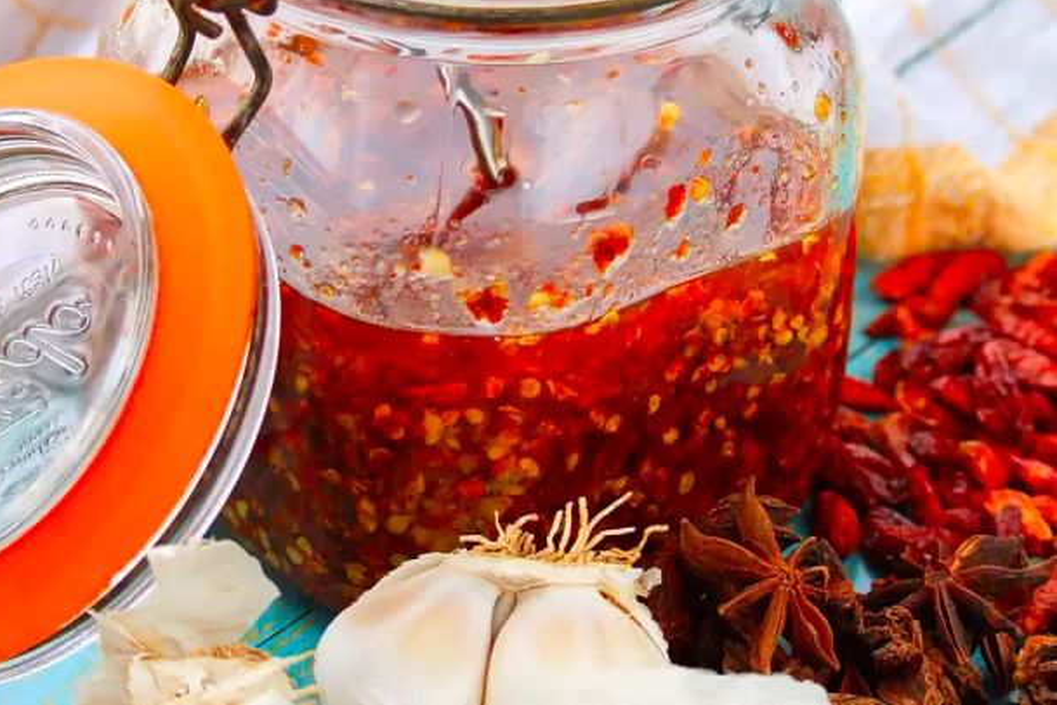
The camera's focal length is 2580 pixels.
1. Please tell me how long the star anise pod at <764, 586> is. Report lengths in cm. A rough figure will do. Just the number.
3
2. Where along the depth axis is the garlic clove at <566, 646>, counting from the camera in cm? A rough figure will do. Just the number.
33
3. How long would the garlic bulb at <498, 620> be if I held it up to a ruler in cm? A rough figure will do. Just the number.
5
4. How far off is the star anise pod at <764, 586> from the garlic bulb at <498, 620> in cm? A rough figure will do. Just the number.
4
